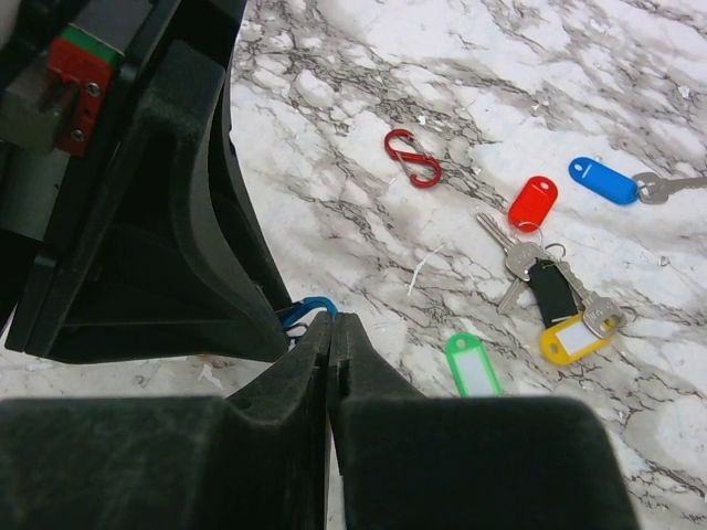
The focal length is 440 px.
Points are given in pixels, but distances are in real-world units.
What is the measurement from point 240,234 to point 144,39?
0.252 ft

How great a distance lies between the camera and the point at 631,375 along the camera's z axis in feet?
0.81

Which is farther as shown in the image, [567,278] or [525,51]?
[525,51]

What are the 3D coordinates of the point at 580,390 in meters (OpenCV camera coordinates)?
(0.127, 0.070, 0.244)

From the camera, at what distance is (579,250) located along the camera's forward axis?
27.7 centimetres

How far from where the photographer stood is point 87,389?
241 mm

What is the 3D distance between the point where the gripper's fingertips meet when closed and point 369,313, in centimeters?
11.2

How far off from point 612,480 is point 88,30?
0.09 m

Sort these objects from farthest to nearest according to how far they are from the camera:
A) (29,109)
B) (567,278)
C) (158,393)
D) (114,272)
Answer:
(567,278) > (158,393) > (114,272) > (29,109)

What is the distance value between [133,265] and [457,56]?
1.013ft

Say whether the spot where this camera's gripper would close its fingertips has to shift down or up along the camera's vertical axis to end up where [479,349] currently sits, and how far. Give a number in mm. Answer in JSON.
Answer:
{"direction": "down", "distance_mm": 29}

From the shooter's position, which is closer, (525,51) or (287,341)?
(287,341)

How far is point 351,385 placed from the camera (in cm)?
8.4

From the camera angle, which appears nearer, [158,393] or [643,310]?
[158,393]

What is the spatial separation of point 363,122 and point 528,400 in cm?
30.2

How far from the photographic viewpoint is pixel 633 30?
35.2 cm

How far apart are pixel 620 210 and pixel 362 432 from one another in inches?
12.38

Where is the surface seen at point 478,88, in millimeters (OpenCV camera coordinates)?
(93, -134, 326)

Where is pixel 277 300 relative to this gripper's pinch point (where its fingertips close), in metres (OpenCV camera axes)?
(-0.024, -0.005, 0.022)

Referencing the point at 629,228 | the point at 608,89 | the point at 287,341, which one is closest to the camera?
the point at 287,341

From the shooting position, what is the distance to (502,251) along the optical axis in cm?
27.6

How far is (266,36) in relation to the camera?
1.127 ft

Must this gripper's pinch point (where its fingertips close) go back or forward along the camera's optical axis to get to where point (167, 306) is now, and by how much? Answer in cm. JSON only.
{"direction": "back", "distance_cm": 1.9}

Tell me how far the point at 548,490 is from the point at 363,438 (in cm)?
1.3

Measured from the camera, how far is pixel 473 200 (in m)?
0.29

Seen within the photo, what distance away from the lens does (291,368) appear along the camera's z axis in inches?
3.71

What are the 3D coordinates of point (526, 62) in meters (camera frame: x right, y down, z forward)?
(0.133, -0.160, 0.337)
